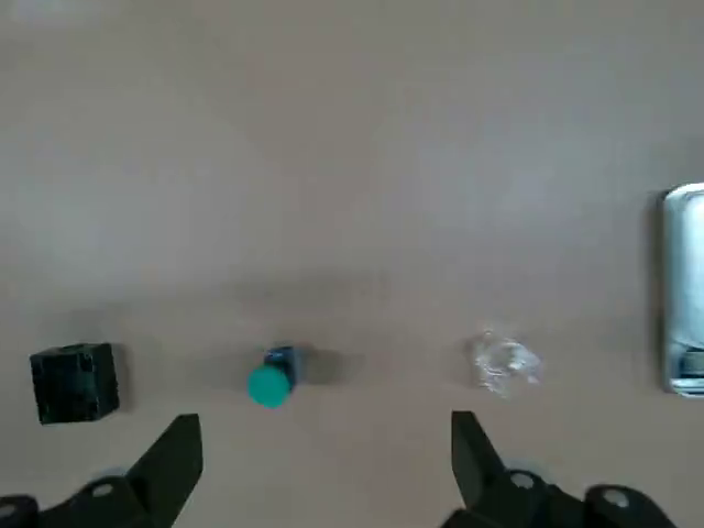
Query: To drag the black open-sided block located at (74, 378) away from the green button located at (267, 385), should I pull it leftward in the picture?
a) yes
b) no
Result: a
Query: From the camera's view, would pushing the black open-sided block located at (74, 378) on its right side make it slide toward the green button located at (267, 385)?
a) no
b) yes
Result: a
